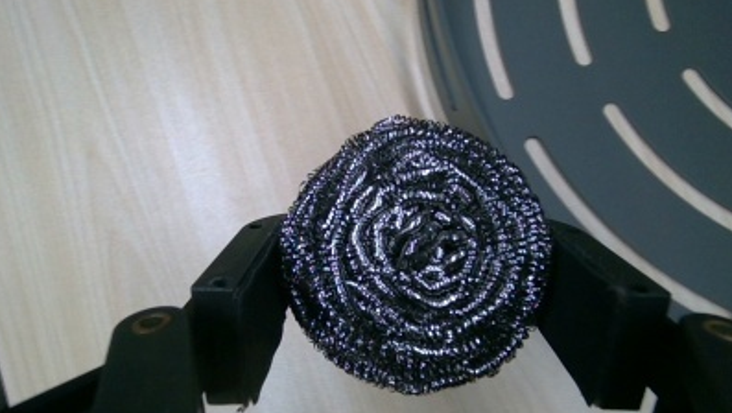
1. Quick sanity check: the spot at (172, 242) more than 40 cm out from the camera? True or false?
False
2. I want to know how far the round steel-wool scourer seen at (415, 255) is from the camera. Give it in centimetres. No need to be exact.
8 cm
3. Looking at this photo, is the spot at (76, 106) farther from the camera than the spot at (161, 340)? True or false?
True
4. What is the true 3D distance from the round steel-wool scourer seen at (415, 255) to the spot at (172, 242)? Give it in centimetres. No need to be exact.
15 cm
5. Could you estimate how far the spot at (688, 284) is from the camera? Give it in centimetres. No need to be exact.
17 cm
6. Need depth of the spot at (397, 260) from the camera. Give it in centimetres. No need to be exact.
8 cm
